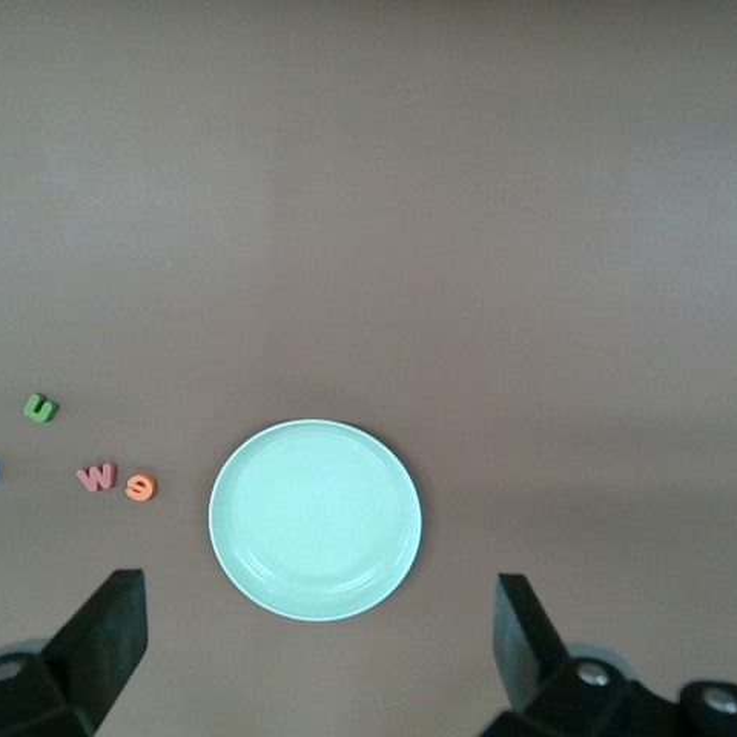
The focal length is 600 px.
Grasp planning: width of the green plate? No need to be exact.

Roughly 199 mm

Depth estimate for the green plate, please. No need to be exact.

Roughly 570 mm

